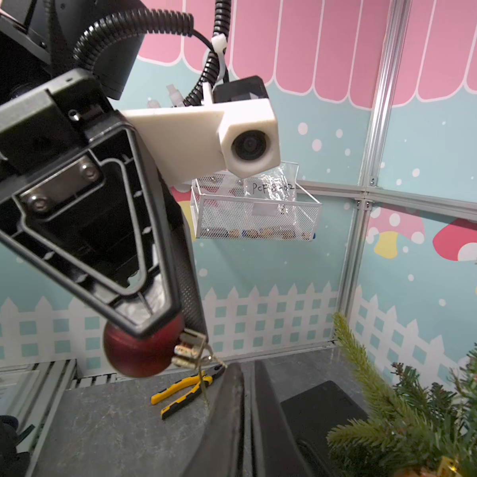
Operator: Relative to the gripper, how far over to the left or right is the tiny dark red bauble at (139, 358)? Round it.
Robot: 4 centimeters to the left.
